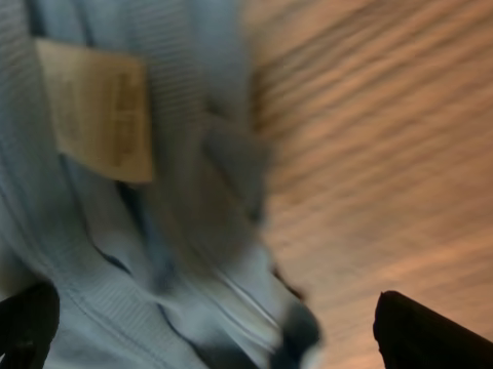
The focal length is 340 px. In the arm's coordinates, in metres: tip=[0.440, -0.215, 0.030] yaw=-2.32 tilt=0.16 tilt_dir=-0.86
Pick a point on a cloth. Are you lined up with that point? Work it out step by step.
Cloth: at (8, 219)
Spot straight below the gripper: (215, 255)
Gap right in the picture ≈ -0.064 m
Gap up in the picture ≈ 0.018 m
Picture right, in the arm's axes = (cos(yaw), sin(yaw)) = (cos(-2.32), sin(-2.32)) = (-0.681, -0.732)
Picture up, in the arm's axes = (-sin(yaw), cos(yaw)) = (0.732, -0.681)
Move = gap right × picture right + gap up × picture up = -0.064 × (-0.681, -0.732) + 0.018 × (0.732, -0.681) = (0.057, 0.035) m
New position = tip + move = (0.440, -0.215) + (0.057, 0.035) = (0.497, -0.180) m
Distance to move = √(0.057² + 0.035²) = 0.067 m
Lined up (within 0.02 m)? 0.067 ≥ 0.02, so no
